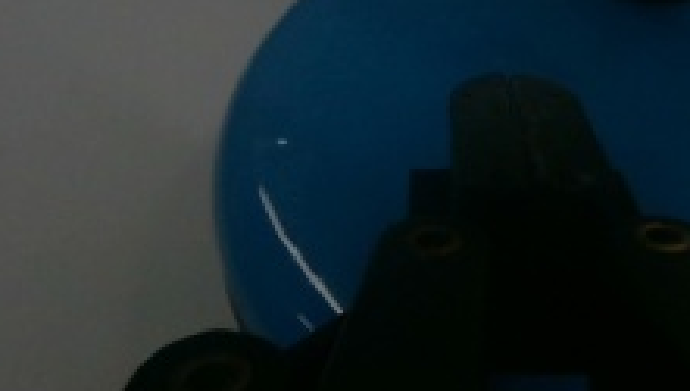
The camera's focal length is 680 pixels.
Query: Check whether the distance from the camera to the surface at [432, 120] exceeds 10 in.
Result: no
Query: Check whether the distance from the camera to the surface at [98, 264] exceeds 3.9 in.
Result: yes
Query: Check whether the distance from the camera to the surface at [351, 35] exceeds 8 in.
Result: no
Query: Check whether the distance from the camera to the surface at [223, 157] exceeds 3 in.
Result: yes
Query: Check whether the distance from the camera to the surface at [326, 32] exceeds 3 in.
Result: yes
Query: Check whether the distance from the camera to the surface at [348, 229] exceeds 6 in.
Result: no
